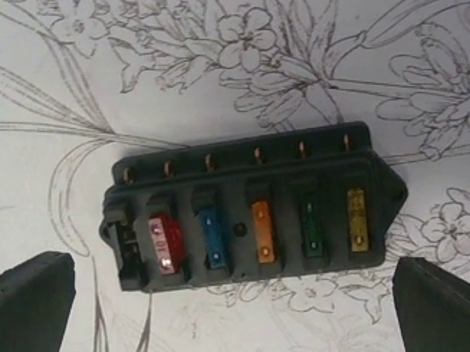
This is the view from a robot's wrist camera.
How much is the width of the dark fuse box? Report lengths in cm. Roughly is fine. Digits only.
5
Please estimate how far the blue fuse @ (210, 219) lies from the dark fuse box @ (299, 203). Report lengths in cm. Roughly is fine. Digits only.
3
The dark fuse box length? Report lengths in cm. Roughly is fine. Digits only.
11
